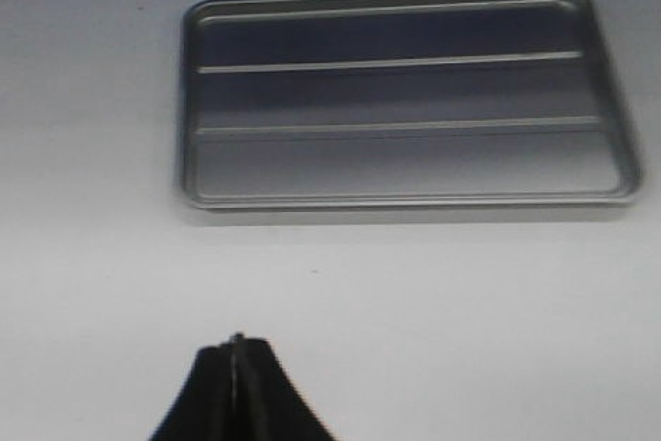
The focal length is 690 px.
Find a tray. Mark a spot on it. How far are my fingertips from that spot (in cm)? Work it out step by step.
Where the fingertips would meet: pixel (235, 393), depth ≈ 11.7 cm
Tray: pixel (452, 96), depth ≈ 36.7 cm
Forward = object depth − fingertip depth = 36.7 − 11.7 = 25.0 cm
Right of the fingertips ≈ 11.7 cm
Down from the fingertips ≈ -9.1 cm
Straight-line distance = √(forward² + right² + down²) = √(25.0² + 11.7² + (-9.1)²) = 29.1 cm
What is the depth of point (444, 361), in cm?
30.0
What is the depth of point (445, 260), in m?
0.323
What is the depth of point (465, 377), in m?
0.296
